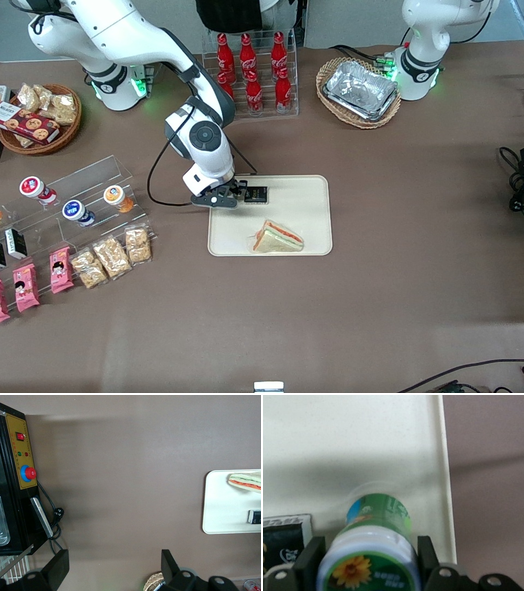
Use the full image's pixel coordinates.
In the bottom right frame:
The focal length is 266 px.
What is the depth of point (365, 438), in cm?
20.5
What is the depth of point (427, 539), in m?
0.136
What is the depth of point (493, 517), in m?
0.219
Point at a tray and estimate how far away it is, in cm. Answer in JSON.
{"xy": [339, 420], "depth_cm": 20.2}
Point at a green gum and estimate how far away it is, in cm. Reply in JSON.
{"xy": [369, 576], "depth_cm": 13.1}
